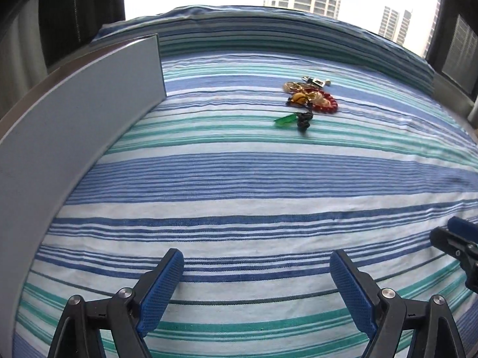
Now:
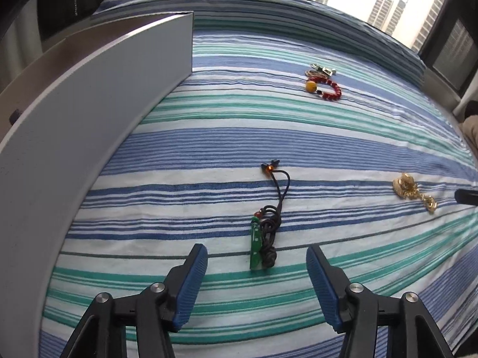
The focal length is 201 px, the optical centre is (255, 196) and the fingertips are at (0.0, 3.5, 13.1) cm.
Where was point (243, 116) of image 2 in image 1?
[203, 140]
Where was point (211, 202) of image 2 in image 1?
[145, 240]
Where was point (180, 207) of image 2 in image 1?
[116, 242]
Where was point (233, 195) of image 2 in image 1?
[168, 233]
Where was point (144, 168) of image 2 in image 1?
[96, 200]
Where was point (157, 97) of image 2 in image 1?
[124, 125]
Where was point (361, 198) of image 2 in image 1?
[343, 236]
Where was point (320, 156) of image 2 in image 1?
[289, 183]
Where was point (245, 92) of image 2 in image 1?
[214, 114]
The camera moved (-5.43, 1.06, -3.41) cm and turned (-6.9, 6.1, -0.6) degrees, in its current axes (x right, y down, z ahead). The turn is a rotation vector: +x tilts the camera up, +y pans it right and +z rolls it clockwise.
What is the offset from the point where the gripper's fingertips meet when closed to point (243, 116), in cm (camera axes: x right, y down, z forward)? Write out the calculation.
In image 1: (203, 140)
Lens distortion: small
With the camera's turn undone = (203, 140) rotated by (6.9, -6.1, 0.6) degrees = (177, 110)
Shift in x = 177 - 243 = -66 px
Pixels from centre = 177 - 255 = -78 px
Depth = (focal length * move right - pixels from centre * move ahead) / shift = (201 * (-5.43) - (-78) * (-3.41)) / (-66) = (-1091.43 - 265.98) / (-66) = -1357.41 / (-66) = 20.6 cm
Right of the camera: about -1.3 cm
Down from the camera: about -8.8 cm
From the fingertips = (right, down, depth) - fingertips = (-1.3, -8.8, 20.6) - (0.0, 3.5, 13.1) = (-1.3, -12.3, 7.5) cm
If I closed now, would that point be between the fingertips? no
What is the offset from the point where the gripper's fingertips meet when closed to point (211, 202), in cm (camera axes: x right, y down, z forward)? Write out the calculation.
In image 1: (145, 240)
Lens distortion: too large to triangulate
Estimated depth: about 14.6 cm
Right of the camera = (x - centre x) * depth / focal length = (211 - 255) * 14.6 / 201 = -3.2 cm
Down from the camera = (y - centre y) * depth / focal length = (202 - 196) * 14.6 / 201 = 0.4 cm
From the fingertips = (right, down, depth) - fingertips = (-3.2, 0.4, 14.6) - (0.0, 3.5, 13.1) = (-3.2, -3.1, 1.5) cm
If I closed now, would that point be between the fingertips? no
